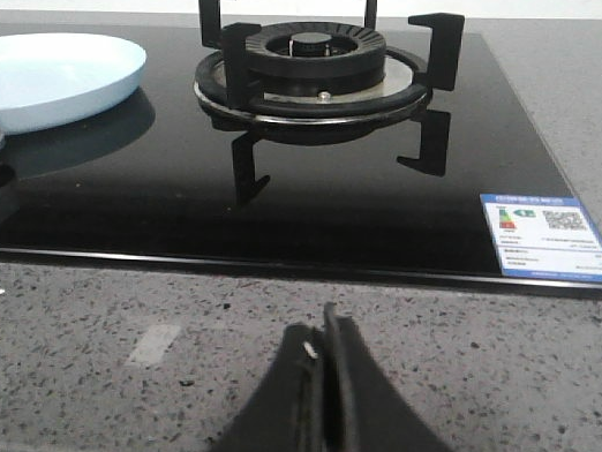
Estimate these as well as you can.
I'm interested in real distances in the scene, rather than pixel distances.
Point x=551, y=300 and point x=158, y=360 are 0.149 metres apart.
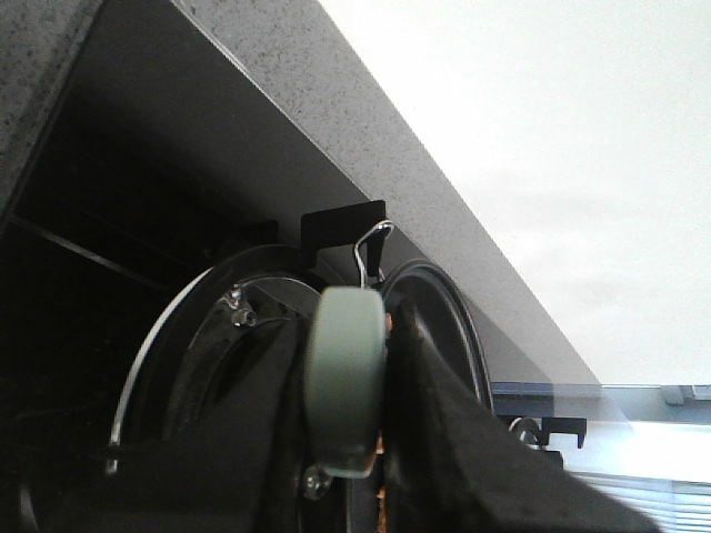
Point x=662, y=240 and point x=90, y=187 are 0.562 metres apart.
